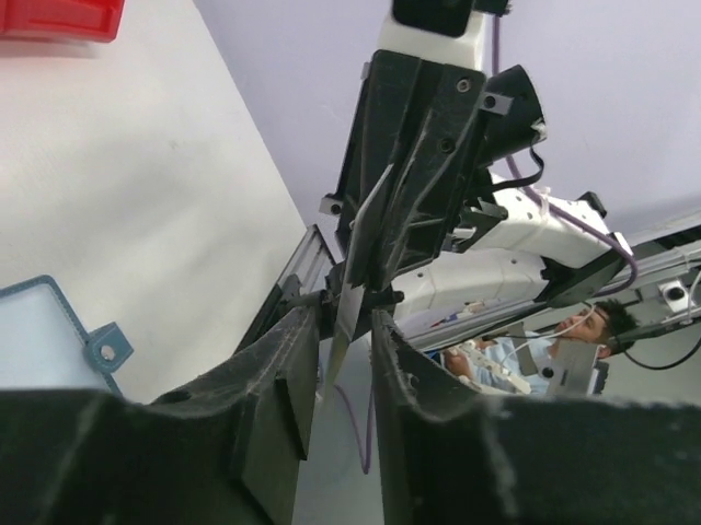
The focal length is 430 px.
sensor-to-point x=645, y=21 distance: 61.1 centimetres
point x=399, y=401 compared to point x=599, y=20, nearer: Point x=399, y=401
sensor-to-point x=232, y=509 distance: 6.6 centimetres
